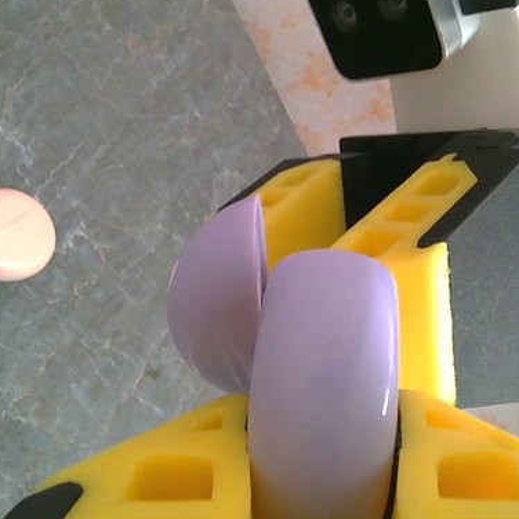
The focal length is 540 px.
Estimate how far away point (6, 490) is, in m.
0.257
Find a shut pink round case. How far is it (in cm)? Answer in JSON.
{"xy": [6, 233], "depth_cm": 27.5}
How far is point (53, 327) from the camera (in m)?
0.304
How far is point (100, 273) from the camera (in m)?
0.342
